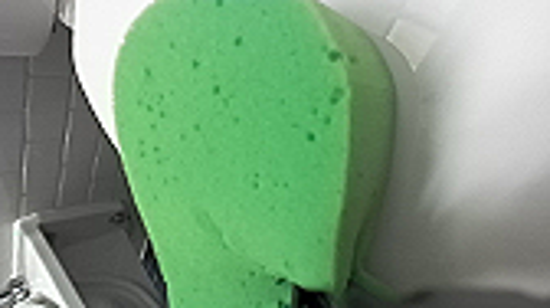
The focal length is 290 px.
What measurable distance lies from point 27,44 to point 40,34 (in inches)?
0.98

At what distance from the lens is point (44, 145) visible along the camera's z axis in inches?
26.49

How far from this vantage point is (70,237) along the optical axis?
0.846 metres

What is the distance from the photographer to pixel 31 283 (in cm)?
74.9

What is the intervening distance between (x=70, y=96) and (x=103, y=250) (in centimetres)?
50.8

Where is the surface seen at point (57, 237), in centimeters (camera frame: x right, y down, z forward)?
(-60.1, 23.2, 81.3)

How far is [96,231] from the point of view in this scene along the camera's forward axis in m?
0.904

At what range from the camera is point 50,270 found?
0.669 m

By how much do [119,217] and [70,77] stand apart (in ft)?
1.635

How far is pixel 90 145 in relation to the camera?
2.489 ft

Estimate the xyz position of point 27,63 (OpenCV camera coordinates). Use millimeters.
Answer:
(-470, -182, 557)

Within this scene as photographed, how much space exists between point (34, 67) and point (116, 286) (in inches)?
23.94

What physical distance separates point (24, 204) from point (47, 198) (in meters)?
0.049

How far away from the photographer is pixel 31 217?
2.472 feet

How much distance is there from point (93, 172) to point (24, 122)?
0.234 metres

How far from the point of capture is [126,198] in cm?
96.5

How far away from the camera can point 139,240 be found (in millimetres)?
1111

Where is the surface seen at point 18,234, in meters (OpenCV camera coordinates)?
(-0.655, 0.205, 0.746)
